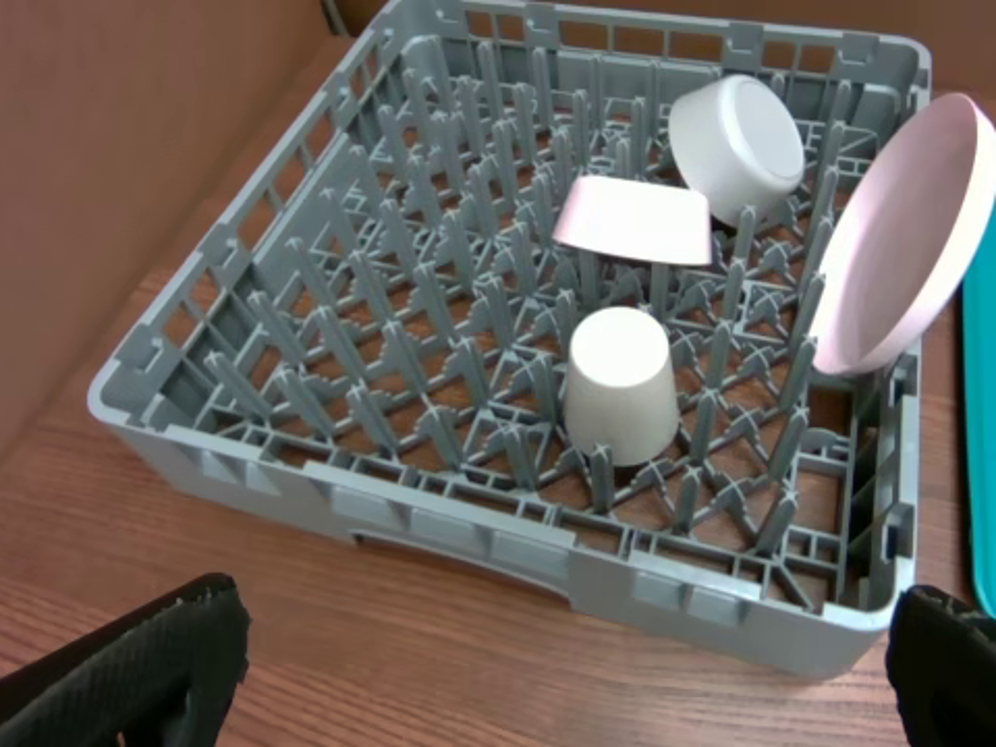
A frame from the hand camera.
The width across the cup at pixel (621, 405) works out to 6.4 cm.
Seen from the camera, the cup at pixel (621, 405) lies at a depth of 39.0 cm.
